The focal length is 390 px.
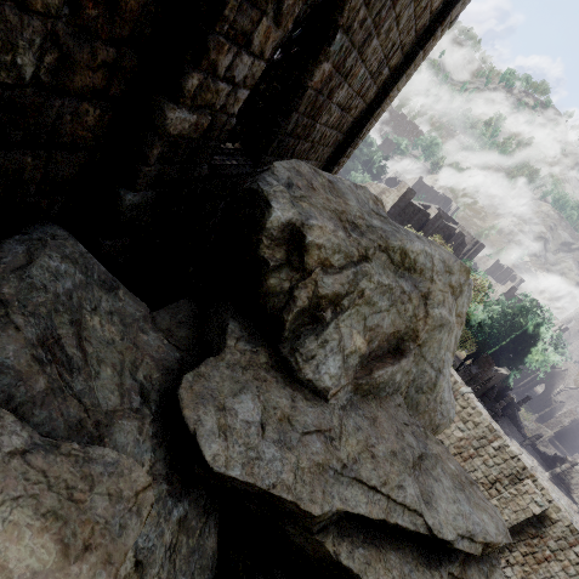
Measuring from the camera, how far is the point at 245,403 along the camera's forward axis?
3795mm

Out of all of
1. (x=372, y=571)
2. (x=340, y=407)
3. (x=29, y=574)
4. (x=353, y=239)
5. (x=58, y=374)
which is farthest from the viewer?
(x=353, y=239)

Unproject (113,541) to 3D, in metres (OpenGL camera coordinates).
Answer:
(-0.87, -1.25, -1.81)

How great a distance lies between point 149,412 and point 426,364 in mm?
5689

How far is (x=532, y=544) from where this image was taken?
1771 centimetres

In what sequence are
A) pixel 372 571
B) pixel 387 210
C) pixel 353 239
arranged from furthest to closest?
pixel 387 210, pixel 353 239, pixel 372 571

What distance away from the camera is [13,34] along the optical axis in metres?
2.39

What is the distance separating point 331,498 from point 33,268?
348 cm

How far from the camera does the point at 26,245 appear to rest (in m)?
3.20

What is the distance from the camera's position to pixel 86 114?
10.8 ft

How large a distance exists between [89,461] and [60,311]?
1.55 metres

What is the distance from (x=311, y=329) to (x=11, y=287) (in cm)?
304

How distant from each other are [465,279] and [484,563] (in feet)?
16.3

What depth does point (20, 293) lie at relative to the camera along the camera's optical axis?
2.83 meters

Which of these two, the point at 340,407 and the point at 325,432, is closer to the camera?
the point at 325,432

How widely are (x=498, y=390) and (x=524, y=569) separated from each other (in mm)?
30352

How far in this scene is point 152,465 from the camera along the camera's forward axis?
119 inches

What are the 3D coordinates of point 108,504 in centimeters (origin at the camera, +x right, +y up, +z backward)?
(-92, -110, -189)

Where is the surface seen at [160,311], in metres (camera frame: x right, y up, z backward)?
(-1.46, -0.26, -4.34)

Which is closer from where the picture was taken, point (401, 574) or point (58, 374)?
point (58, 374)

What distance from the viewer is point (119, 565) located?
1771 mm

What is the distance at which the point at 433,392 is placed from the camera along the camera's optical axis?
309 inches

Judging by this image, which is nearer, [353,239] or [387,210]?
[353,239]
